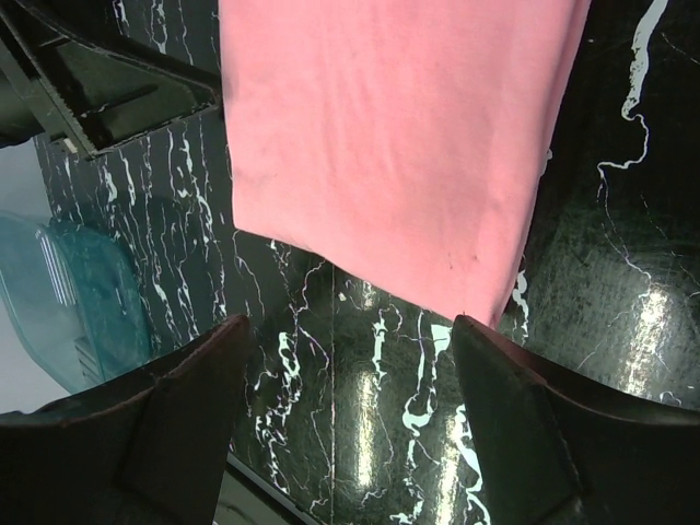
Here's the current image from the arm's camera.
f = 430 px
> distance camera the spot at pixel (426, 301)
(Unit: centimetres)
Maybe 23.2 cm.
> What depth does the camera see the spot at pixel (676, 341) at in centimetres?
I'd estimate 18.8 cm.
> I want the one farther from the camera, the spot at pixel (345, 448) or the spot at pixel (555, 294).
The spot at pixel (345, 448) is farther.
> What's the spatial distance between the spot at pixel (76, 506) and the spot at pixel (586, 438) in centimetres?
About 7.6 cm.
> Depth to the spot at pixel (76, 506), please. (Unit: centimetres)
Looks like 6.1 cm.
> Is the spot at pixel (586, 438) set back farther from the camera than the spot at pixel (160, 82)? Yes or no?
no
